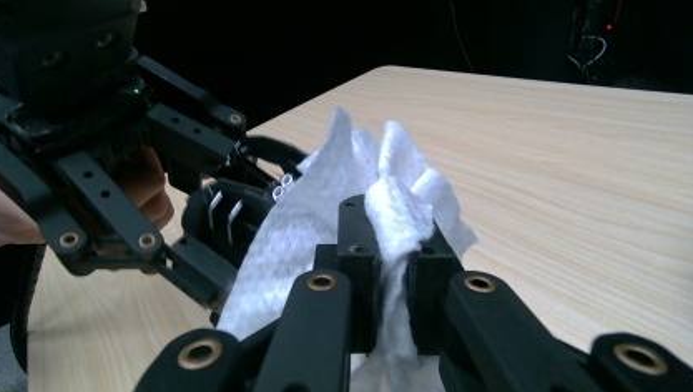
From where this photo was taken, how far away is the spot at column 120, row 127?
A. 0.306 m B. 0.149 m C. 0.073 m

B

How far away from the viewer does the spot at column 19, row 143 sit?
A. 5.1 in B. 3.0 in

A

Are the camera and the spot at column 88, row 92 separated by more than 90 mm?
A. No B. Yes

B

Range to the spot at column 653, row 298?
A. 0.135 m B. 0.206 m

B

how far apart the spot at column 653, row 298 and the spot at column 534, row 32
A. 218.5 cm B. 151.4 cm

B

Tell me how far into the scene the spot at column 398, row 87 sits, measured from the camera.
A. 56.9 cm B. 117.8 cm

A

